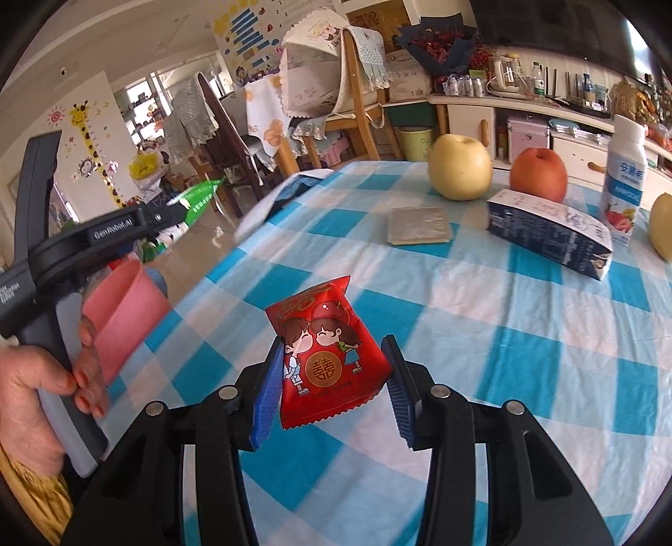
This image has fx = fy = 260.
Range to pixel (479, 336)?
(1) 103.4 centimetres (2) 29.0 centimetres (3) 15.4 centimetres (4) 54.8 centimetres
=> 3
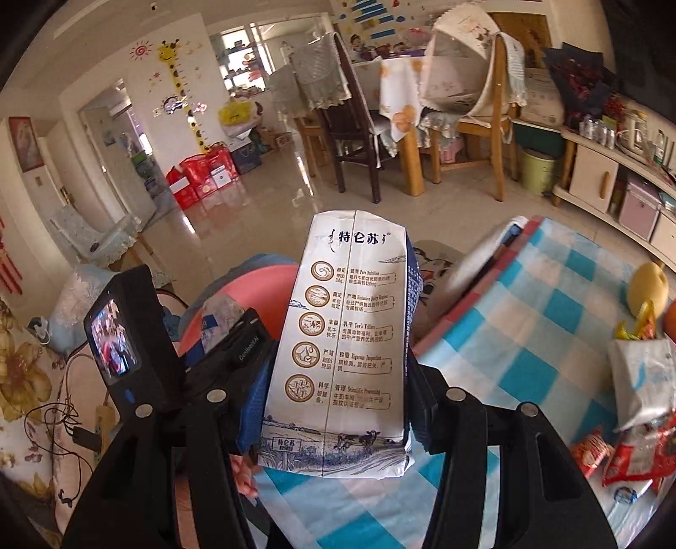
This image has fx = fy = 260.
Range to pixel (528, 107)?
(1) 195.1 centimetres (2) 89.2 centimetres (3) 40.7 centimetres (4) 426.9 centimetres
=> 2
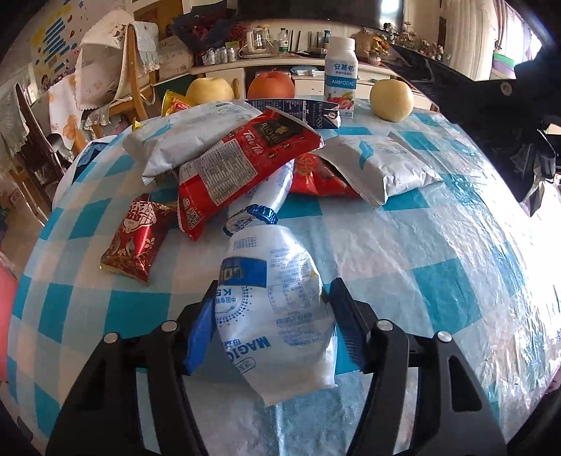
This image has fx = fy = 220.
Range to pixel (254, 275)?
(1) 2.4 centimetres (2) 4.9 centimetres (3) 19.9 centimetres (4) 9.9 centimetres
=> 4
